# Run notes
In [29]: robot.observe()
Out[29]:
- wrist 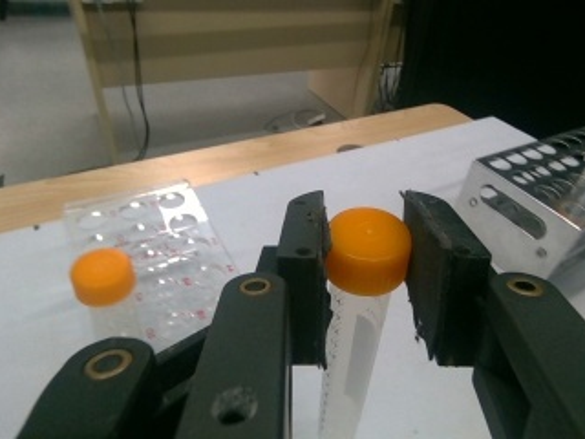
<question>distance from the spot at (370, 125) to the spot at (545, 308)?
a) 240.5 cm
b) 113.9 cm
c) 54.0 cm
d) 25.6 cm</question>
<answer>c</answer>
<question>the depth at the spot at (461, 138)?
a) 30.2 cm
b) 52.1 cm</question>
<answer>b</answer>
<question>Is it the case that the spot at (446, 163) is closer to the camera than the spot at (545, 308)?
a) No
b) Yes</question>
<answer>a</answer>
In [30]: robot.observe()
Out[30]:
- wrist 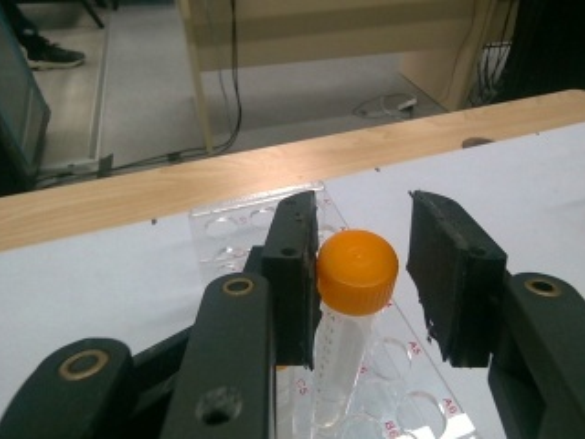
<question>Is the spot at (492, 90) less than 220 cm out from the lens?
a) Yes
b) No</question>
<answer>a</answer>
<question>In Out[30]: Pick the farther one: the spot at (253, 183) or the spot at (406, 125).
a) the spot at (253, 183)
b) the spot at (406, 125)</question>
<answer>b</answer>
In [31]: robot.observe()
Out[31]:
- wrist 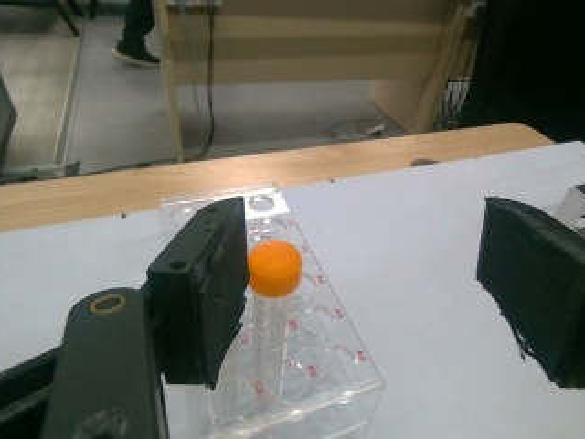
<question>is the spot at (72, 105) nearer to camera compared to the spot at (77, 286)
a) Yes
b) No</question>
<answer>b</answer>
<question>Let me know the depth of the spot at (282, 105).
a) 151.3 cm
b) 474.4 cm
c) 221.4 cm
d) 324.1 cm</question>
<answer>c</answer>
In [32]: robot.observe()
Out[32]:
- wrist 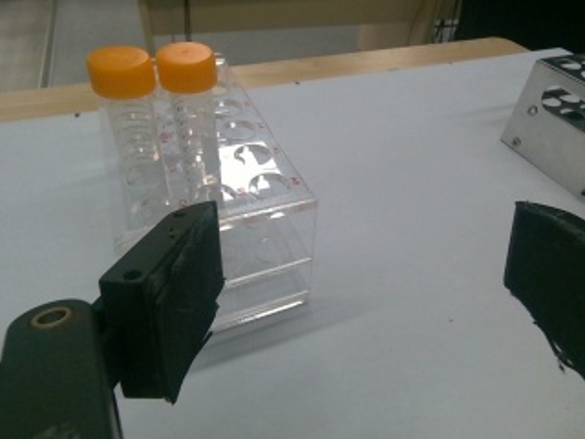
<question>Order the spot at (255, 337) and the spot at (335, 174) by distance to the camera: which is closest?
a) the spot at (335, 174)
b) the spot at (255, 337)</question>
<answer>b</answer>
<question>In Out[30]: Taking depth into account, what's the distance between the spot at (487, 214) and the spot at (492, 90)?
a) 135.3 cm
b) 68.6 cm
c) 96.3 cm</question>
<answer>a</answer>
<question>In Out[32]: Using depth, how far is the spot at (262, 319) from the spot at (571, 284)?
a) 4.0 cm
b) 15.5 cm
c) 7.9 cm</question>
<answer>b</answer>
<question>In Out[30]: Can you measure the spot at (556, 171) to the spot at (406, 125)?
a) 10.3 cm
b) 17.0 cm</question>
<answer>b</answer>
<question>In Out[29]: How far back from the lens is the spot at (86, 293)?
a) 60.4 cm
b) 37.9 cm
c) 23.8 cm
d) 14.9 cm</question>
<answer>d</answer>
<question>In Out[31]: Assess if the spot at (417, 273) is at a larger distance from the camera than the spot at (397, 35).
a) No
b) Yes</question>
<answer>a</answer>
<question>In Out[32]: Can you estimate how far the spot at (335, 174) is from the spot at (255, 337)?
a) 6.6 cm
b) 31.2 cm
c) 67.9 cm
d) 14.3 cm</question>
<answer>d</answer>
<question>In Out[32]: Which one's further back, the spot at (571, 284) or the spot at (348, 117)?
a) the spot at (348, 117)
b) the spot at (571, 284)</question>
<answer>a</answer>
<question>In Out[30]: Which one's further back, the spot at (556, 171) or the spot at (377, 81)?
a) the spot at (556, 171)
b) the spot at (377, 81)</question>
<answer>b</answer>
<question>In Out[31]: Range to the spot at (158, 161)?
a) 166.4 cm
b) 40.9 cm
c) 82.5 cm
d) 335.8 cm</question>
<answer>a</answer>
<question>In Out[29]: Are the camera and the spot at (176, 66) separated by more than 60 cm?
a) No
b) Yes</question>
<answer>b</answer>
